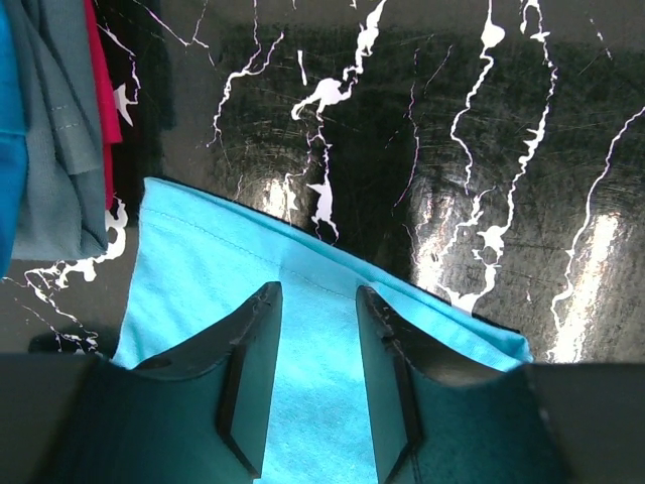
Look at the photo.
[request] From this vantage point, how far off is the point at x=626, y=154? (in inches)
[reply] 5.2 inches.
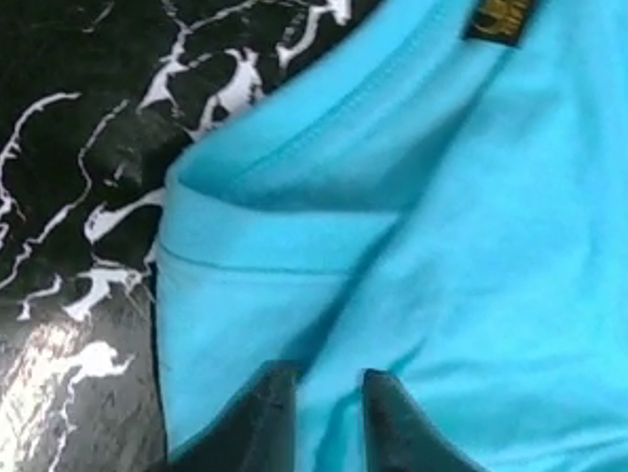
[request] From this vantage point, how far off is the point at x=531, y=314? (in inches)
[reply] 9.6 inches.
